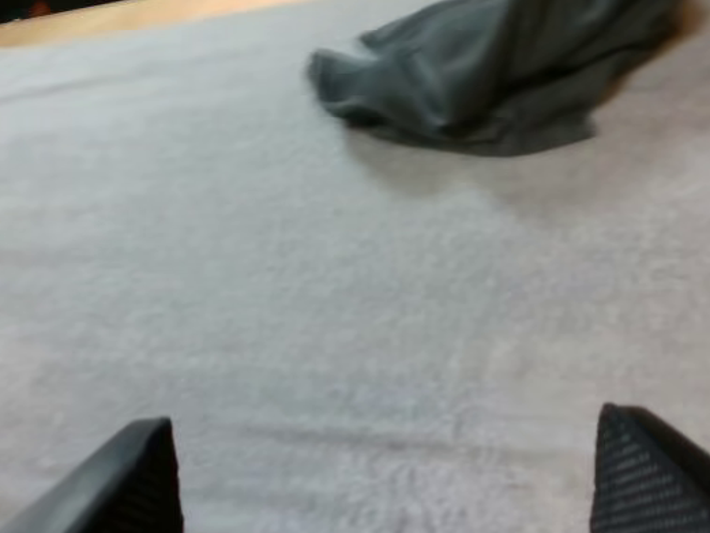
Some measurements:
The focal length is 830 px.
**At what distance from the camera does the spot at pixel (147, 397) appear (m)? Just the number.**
0.510

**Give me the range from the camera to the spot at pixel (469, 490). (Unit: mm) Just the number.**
399

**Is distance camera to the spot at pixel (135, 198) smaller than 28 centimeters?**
No

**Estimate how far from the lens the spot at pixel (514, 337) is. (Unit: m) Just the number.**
0.439

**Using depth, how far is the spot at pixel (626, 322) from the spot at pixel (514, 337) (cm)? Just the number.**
5.6

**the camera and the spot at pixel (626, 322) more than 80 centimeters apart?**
No

